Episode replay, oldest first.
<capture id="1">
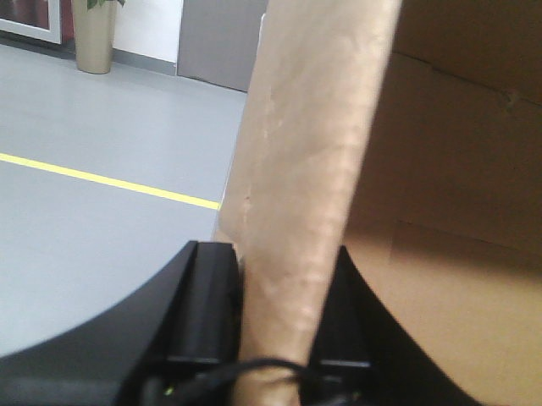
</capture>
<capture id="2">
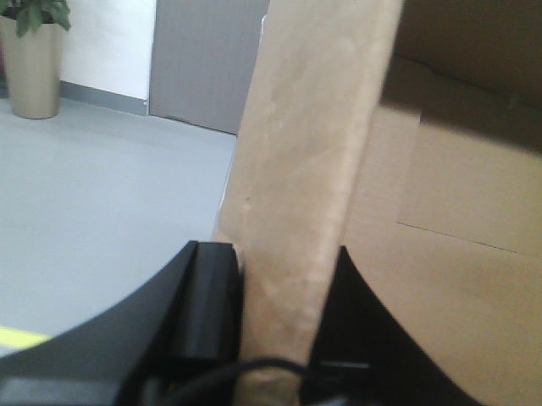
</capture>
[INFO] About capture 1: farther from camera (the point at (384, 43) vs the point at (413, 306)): the point at (413, 306)
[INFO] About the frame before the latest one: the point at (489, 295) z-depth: 35cm
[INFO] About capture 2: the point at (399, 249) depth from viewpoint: 35cm
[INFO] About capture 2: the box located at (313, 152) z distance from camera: 10cm
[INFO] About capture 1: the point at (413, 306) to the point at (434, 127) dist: 15cm
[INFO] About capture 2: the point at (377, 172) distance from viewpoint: 35cm
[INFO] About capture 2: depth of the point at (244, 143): 21cm
